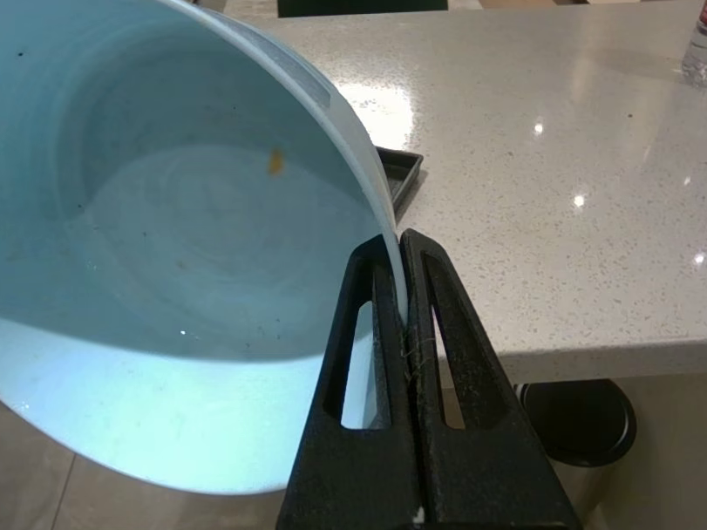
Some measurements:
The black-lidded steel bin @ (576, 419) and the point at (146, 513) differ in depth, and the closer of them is the black-lidded steel bin @ (576, 419).
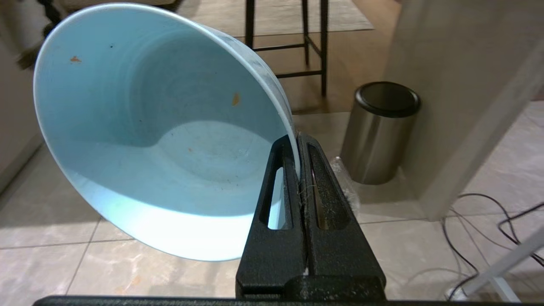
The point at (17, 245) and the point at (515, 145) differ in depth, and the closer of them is the point at (17, 245).
